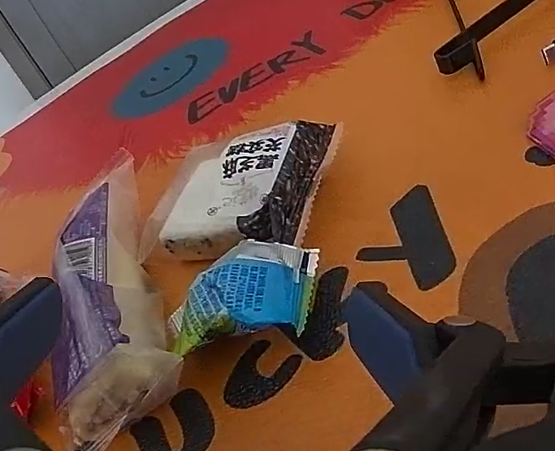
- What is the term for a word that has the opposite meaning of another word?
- A word with the opposite meaning of another word is called an antonym.
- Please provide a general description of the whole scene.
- Several individually wrapped packets lie on a brightly coloured surface decorated with painted lettering and a smiling face. The dark jaws of a gripper enter the view from the lower left and lower right.
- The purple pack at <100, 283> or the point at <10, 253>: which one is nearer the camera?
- It's the purple pack at <100, 283>.
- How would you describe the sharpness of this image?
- The image is somewhat soft, with fine print on the packaging difficult to read.
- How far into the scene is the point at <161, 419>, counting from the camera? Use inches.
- Somewhere near 7.9 inches.
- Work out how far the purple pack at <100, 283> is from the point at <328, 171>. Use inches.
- About 4.2 inches.
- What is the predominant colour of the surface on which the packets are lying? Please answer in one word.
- Orange
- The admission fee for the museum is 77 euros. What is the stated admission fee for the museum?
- 77 euros
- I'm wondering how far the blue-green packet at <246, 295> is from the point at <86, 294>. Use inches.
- About 2.4 inches.
